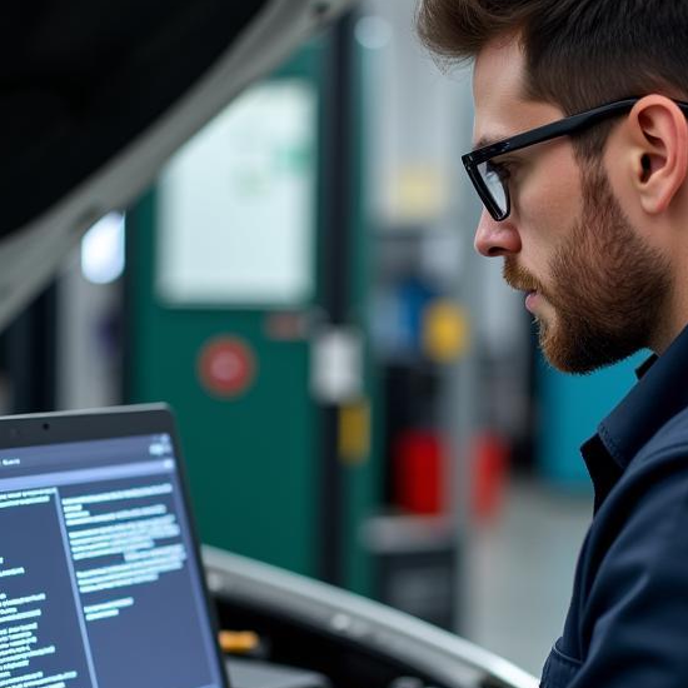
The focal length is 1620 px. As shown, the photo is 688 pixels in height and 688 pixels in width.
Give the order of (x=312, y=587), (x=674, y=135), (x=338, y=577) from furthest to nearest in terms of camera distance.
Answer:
1. (x=338, y=577)
2. (x=312, y=587)
3. (x=674, y=135)

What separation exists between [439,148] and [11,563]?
38.9ft

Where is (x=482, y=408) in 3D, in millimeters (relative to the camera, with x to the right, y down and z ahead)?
(990, 461, 11606)

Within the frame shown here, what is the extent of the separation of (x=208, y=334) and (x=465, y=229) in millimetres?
1146

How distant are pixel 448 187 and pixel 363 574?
20.5 feet

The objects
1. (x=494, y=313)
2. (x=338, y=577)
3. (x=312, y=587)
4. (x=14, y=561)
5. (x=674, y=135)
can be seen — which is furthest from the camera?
(x=494, y=313)

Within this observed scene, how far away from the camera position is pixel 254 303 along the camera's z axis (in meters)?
5.33

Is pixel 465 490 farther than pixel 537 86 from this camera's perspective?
Yes

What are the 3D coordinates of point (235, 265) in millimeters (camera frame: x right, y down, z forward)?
(-352, -253, 5346)

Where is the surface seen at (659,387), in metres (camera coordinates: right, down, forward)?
(0.23, 0.03, 1.18)

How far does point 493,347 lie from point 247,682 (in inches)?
413

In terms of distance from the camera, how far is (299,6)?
2.10 meters

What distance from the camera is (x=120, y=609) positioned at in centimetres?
159

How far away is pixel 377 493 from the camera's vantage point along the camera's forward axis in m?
9.39

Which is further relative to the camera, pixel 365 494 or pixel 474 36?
pixel 365 494

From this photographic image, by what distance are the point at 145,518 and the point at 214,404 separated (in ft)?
12.3

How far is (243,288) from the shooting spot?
17.5 ft

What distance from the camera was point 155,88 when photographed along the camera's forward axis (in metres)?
2.16

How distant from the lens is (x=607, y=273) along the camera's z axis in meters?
1.20

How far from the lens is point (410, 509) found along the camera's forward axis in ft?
30.7

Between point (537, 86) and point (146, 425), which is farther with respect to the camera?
point (146, 425)

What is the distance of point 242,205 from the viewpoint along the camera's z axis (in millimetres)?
5327

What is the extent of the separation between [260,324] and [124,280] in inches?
20.7
